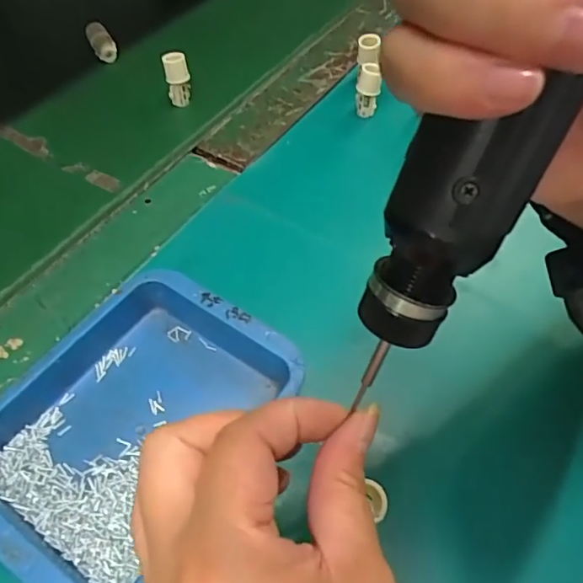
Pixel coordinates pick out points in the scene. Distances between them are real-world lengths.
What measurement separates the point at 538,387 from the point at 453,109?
0.210 meters

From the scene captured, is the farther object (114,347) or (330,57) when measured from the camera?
(330,57)

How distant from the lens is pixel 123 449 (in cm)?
27.3

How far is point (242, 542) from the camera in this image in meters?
0.137

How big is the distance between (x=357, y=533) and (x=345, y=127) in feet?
1.181

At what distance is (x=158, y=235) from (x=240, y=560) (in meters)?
0.268

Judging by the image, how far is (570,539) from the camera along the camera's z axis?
0.854ft

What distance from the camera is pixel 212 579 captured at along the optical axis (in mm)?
132

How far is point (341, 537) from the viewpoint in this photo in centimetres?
16.1

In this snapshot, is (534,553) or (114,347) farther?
(114,347)

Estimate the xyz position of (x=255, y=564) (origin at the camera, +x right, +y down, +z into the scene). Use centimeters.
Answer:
(-0.9, 6.8, 13.4)

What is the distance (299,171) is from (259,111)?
0.233 feet

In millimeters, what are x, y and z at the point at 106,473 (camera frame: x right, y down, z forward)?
(-92, 90, 265)

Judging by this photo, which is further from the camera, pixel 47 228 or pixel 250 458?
pixel 47 228

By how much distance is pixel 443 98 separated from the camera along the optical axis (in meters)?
0.116

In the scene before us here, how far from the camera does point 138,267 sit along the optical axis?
34.7cm

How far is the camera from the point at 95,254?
34.8cm

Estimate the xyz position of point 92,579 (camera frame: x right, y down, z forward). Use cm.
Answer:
(-8.7, 12.5, 23.3)

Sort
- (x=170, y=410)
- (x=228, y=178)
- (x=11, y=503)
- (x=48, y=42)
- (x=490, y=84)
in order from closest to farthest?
(x=490, y=84) < (x=11, y=503) < (x=170, y=410) < (x=228, y=178) < (x=48, y=42)

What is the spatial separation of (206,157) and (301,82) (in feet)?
0.413

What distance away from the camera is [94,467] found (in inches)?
10.52

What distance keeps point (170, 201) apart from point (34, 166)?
0.125m

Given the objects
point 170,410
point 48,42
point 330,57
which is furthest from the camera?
point 48,42
